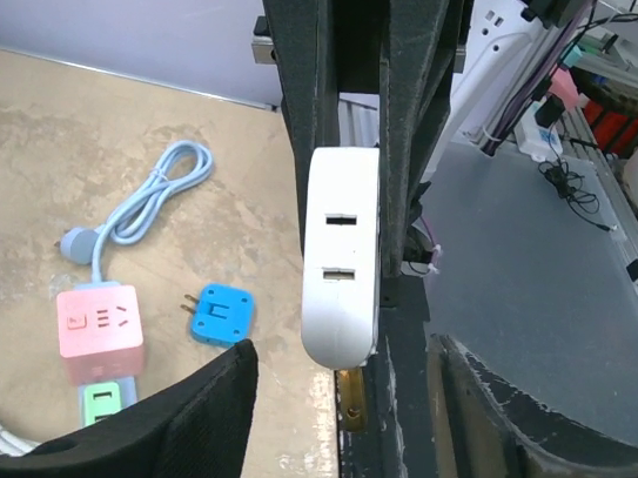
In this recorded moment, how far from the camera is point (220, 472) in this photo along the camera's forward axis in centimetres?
9.5

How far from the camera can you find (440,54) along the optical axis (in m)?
0.155

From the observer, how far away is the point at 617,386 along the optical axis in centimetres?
61.5

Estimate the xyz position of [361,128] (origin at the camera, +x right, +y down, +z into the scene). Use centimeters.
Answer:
(7.0, -17.6, 81.1)

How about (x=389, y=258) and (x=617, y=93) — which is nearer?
(x=389, y=258)

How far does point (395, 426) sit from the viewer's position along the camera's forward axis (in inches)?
20.15

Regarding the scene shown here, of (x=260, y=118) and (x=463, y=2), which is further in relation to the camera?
(x=260, y=118)

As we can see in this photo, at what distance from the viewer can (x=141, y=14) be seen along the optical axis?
28.94 inches

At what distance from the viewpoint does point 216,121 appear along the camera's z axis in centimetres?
74.5

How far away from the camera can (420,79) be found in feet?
0.425

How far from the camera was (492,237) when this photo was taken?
0.732 metres

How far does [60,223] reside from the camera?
57.4 cm

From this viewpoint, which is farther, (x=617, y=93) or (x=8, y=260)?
(x=617, y=93)

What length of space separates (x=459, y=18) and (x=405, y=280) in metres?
0.505

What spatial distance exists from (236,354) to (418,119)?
0.254 feet

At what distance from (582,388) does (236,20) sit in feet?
2.237

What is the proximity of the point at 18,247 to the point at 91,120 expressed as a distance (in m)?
0.211

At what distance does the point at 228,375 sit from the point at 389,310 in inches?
19.95

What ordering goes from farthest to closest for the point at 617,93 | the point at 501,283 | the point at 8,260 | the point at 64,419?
the point at 617,93 → the point at 501,283 → the point at 8,260 → the point at 64,419

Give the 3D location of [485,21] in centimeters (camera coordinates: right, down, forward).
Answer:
(15.6, -20.2, 46.2)

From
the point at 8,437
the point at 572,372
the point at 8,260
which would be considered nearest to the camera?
the point at 8,437

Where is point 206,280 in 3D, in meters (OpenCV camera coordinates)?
(-0.123, 0.046, 0.576)

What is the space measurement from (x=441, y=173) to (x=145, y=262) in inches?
18.22
